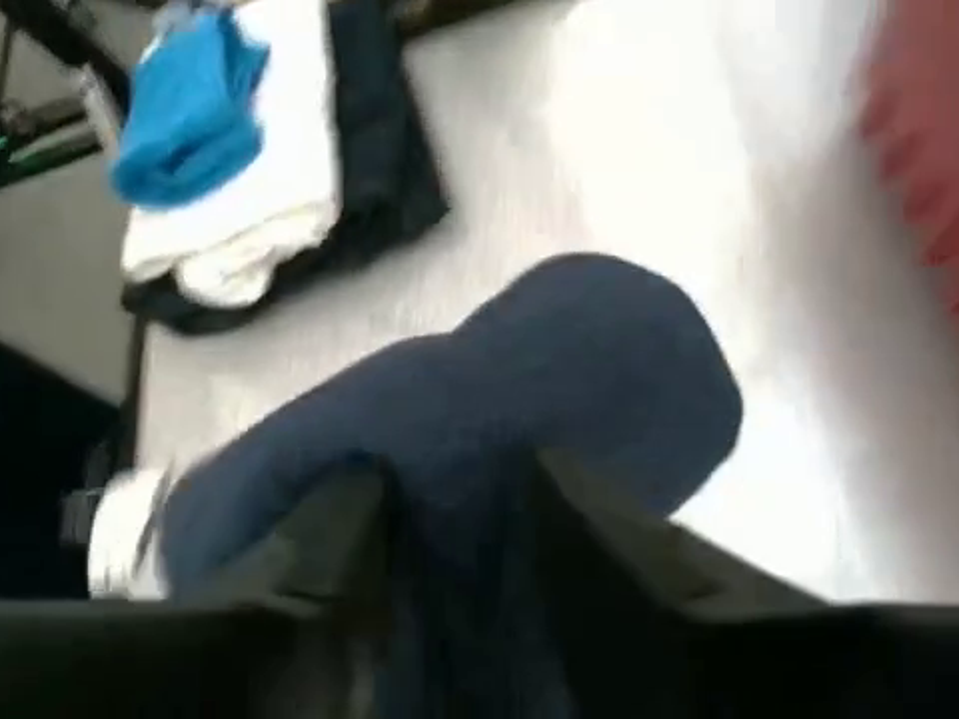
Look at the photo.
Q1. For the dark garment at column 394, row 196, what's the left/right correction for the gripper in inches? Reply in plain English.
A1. The lateral shift required before the jaws line up with the dark garment at column 394, row 196 is 0.5in left.

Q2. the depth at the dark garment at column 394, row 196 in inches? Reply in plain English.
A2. From where the picture was taken, the dark garment at column 394, row 196 is about 20.2in away.

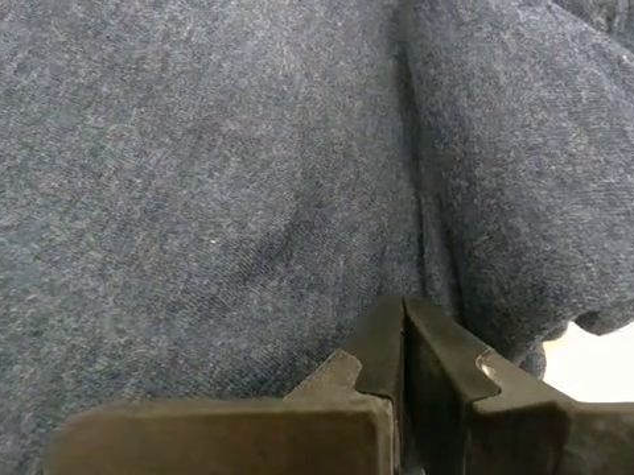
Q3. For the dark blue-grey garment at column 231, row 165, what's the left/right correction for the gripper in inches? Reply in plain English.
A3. The lateral shift required before the jaws line up with the dark blue-grey garment at column 231, row 165 is 1.6in left.

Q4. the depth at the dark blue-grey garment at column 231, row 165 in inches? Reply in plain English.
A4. From where the picture was taken, the dark blue-grey garment at column 231, row 165 is about 4.0in away.

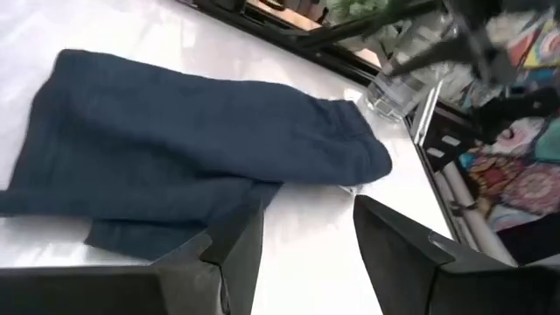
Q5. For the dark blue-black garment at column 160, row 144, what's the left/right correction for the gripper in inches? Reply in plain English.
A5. The lateral shift required before the jaws line up with the dark blue-black garment at column 160, row 144 is 4.3in left.

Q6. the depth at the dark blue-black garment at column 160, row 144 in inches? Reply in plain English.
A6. From where the picture was taken, the dark blue-black garment at column 160, row 144 is about 9.0in away.

